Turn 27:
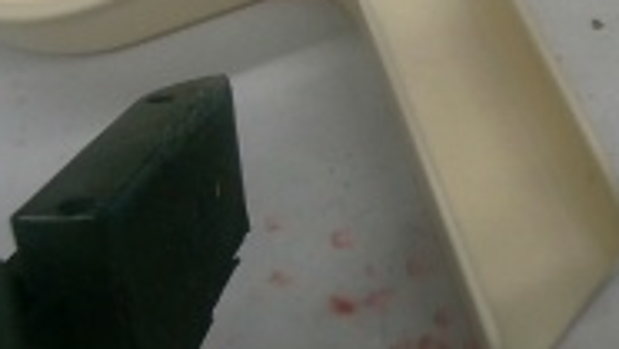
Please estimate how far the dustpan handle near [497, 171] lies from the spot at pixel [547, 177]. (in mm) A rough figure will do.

Measured point to point, the dustpan handle near [497, 171] and the spot at pixel [547, 177] are 9 mm apart.

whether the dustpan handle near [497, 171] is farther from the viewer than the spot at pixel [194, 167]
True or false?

True

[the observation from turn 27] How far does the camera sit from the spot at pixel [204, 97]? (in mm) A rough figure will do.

Relative to the camera, the spot at pixel [204, 97] sits at a depth of 101 mm.

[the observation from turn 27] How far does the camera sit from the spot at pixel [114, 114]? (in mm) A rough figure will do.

From where the picture was taken, the spot at pixel [114, 114] is about 150 mm away.

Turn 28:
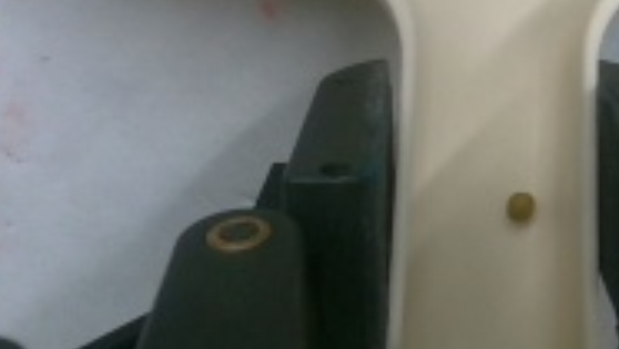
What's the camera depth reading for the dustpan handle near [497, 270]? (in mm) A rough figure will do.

The picture puts the dustpan handle near [497, 270] at a depth of 96 mm.

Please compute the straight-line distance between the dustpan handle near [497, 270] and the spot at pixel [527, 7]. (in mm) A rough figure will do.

distance from the dustpan handle near [497, 270] to the spot at pixel [527, 7] is roughly 37 mm

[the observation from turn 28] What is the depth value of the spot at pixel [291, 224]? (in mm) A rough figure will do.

The depth at the spot at pixel [291, 224] is 64 mm.

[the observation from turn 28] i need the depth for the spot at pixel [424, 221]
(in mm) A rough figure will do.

The depth of the spot at pixel [424, 221] is 99 mm.

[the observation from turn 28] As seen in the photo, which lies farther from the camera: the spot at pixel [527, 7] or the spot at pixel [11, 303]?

Between the spot at pixel [11, 303] and the spot at pixel [527, 7], the one that lies farther from the camera is the spot at pixel [11, 303].

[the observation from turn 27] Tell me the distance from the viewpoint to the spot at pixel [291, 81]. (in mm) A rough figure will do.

Measured from the camera, the spot at pixel [291, 81] is 145 mm away.

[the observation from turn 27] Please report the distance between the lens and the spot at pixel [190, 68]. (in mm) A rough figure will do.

The depth of the spot at pixel [190, 68] is 150 mm.

